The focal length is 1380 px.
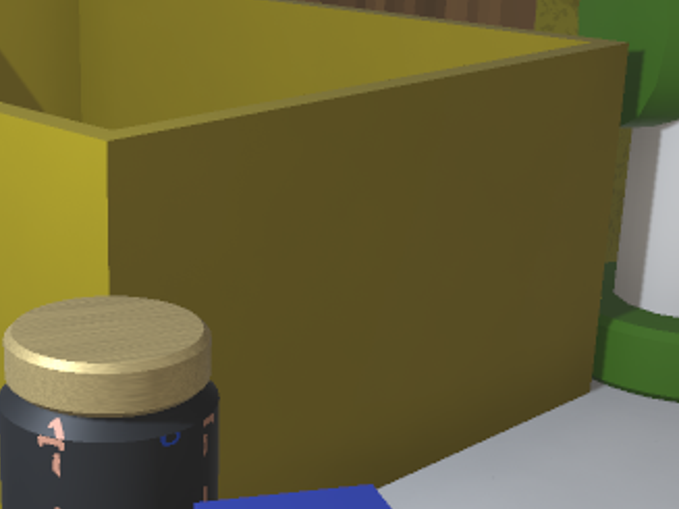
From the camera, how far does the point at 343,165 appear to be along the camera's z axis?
0.52 meters

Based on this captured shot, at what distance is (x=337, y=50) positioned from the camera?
747mm

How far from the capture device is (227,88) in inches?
31.89

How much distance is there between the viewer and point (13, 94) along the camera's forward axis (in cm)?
86.5

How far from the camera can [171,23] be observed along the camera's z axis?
83.2 cm

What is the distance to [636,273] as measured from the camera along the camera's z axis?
711 mm

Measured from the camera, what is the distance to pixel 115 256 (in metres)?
0.44

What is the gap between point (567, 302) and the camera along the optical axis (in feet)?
2.17

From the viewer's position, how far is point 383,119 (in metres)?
0.53
